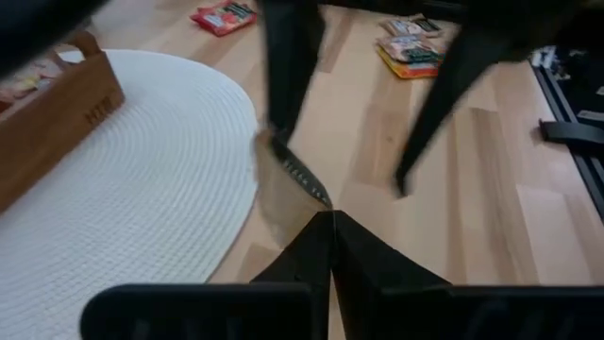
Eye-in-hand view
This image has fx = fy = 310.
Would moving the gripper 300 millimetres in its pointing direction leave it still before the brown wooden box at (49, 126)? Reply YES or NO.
NO
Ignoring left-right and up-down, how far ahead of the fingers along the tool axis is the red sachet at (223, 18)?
38.7 centimetres
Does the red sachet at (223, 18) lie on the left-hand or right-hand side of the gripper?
left
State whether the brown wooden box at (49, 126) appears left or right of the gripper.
left
